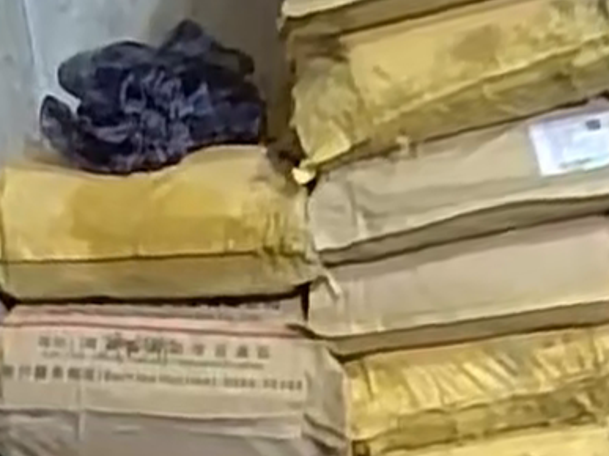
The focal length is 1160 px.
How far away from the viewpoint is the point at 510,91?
4.399 ft

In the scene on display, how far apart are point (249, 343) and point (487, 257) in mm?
301

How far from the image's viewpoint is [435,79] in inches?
52.02

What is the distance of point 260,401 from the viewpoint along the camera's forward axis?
138.2 centimetres

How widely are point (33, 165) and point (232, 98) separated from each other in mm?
265

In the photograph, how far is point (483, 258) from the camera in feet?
4.55

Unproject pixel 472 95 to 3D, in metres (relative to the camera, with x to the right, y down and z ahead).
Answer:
(0.190, -0.151, 1.331)

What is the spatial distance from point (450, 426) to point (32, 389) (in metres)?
0.51

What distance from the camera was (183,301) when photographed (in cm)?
139.5

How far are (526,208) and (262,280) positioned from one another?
320mm

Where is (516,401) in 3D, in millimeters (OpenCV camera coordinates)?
(255, 210, 1411)

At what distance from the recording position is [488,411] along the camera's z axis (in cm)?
141.4

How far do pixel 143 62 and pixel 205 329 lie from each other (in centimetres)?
33.3

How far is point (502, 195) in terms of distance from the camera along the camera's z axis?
135.3 centimetres

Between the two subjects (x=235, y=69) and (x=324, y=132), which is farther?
(x=235, y=69)

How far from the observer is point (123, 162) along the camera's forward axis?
4.493 feet

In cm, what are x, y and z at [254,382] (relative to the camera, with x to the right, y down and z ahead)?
(-6.1, 18.6, 138.6)

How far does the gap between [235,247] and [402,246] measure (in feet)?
0.65

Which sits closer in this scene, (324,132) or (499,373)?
(324,132)

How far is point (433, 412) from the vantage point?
4.652 feet
